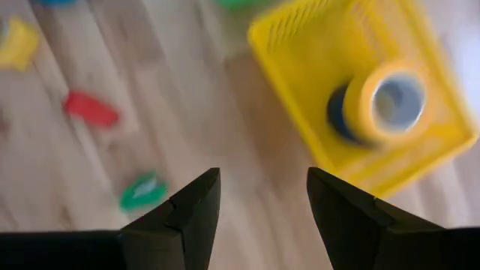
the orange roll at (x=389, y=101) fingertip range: 5.0 inches
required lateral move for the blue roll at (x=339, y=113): Right
